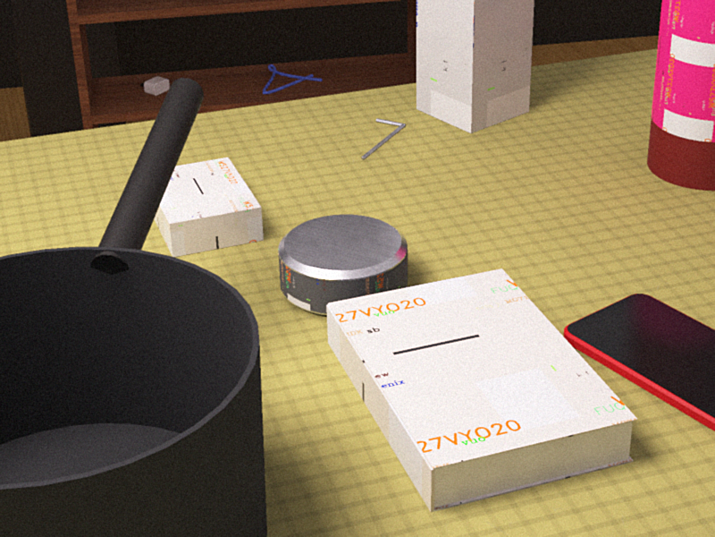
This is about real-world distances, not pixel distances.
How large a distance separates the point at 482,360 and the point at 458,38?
1.293ft

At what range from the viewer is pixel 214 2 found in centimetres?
226.3

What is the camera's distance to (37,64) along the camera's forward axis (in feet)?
9.618

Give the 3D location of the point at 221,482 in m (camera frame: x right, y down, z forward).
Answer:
(-0.060, 0.095, 0.581)

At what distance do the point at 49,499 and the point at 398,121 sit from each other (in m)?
0.648

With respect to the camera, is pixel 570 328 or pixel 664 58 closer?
pixel 570 328

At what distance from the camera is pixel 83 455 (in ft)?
2.361

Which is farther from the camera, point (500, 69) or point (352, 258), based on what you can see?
point (500, 69)

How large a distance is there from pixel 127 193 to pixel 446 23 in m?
0.423

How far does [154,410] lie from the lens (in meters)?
0.735

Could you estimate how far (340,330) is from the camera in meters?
0.784

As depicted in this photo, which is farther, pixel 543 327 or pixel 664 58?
pixel 664 58

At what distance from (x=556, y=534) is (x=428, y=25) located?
543mm

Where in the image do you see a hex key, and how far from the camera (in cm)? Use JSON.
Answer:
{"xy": [387, 138], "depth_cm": 108.0}

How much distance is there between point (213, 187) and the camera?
0.950 metres

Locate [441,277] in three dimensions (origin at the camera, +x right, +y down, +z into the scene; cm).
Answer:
(5.7, 0.6, 88.7)

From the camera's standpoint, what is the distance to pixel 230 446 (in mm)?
580

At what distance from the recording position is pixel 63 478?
0.526 m

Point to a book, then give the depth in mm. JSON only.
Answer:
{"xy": [476, 388], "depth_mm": 723}
